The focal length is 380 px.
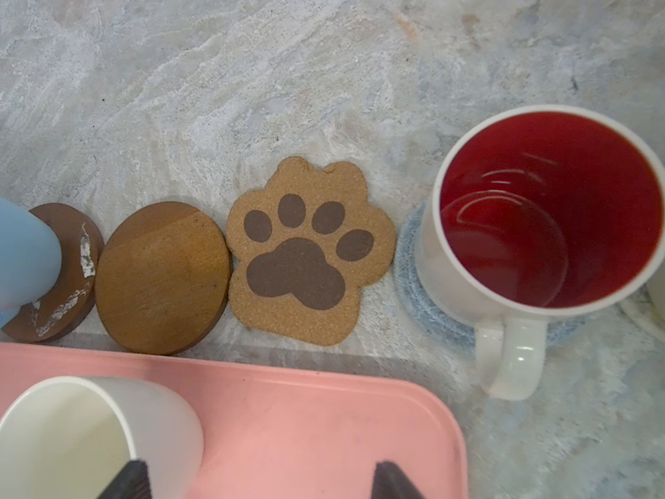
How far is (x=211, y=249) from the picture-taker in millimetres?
266

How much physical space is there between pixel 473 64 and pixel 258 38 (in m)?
0.168

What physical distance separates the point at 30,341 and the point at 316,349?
222mm

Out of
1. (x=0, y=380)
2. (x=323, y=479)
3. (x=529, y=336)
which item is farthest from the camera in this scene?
(x=0, y=380)

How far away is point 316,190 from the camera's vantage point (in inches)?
10.83

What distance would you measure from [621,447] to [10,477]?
30.8 centimetres

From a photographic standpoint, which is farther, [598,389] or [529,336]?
[598,389]

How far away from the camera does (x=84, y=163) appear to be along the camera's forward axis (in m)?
0.310

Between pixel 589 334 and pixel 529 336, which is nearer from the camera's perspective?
pixel 529 336

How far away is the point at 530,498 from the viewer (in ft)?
0.739

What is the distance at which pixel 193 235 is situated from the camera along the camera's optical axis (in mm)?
270

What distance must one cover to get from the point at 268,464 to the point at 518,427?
0.145m

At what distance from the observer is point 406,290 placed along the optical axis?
0.831 feet

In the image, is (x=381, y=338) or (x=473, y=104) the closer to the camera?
(x=381, y=338)

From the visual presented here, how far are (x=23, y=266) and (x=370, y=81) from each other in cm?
27.6

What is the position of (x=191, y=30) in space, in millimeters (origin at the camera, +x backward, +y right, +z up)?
(-334, -128, 184)

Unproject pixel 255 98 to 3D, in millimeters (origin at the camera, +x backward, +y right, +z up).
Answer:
(-308, -65, 114)

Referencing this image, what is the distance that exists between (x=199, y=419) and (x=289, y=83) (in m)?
0.244

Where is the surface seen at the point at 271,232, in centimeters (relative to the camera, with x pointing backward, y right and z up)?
(-27.0, -4.6, 1.1)

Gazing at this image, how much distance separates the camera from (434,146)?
284mm

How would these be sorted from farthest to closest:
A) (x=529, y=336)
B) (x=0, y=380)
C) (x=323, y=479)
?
(x=0, y=380) → (x=323, y=479) → (x=529, y=336)

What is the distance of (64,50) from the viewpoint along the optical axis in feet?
1.137

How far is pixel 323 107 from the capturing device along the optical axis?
0.983ft
